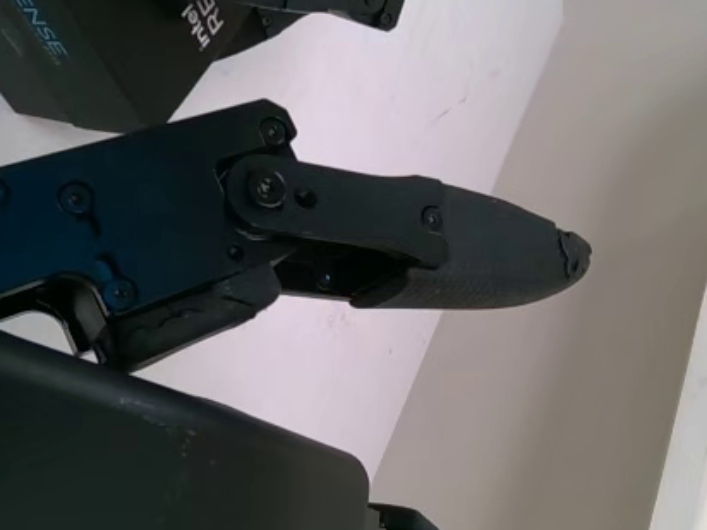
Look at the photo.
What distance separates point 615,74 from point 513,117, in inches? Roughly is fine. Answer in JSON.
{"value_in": 13}
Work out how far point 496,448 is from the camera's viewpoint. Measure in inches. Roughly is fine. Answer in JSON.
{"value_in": 33}
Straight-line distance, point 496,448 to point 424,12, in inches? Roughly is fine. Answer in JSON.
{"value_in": 20}
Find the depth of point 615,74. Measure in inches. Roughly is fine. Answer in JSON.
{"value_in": 42}
